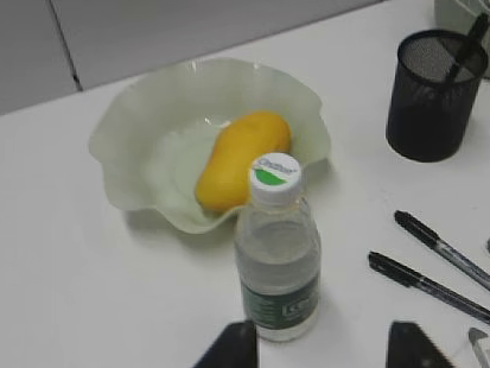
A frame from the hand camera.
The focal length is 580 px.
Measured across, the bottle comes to 5 cm.
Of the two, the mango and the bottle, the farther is the mango.
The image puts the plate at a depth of 57 cm.
